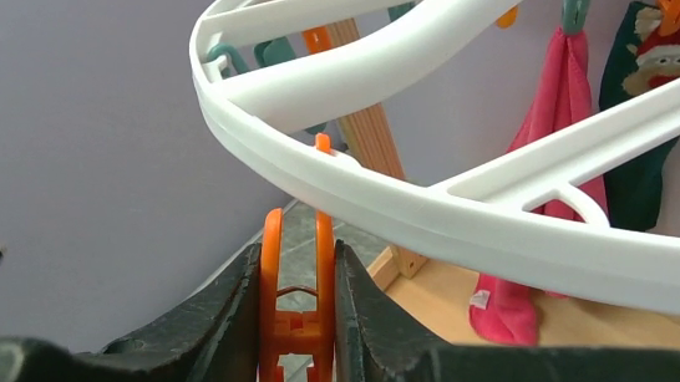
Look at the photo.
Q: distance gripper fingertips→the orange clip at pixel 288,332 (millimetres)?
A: I estimate 30 mm.
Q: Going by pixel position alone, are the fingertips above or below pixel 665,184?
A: In the 2D image, the fingertips are below pixel 665,184.
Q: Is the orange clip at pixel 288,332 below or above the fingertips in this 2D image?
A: The orange clip at pixel 288,332 appears below the fingertips in the 2D image.
